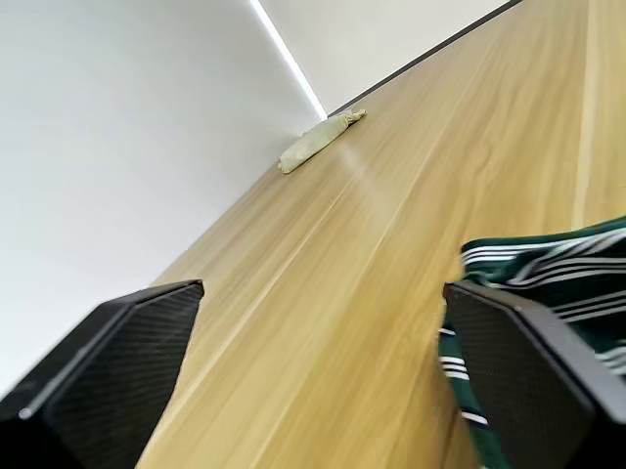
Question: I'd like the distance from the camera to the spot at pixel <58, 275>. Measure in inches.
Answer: Maybe 20.8 inches.

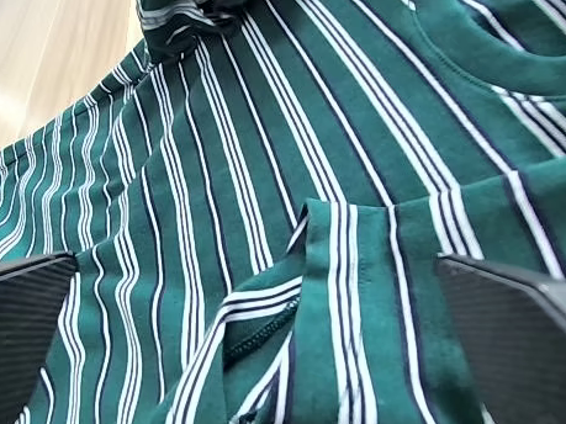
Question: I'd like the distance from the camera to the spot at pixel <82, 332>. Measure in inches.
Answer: Maybe 7.0 inches.

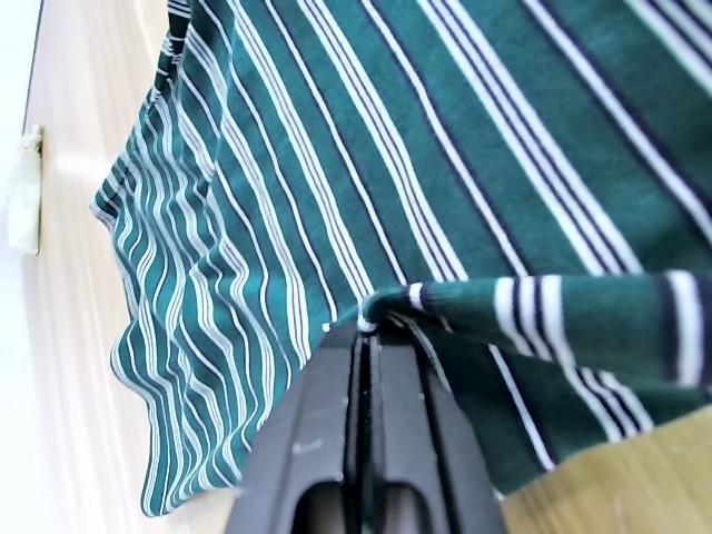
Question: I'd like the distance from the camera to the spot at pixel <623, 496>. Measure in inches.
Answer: Maybe 3.4 inches.

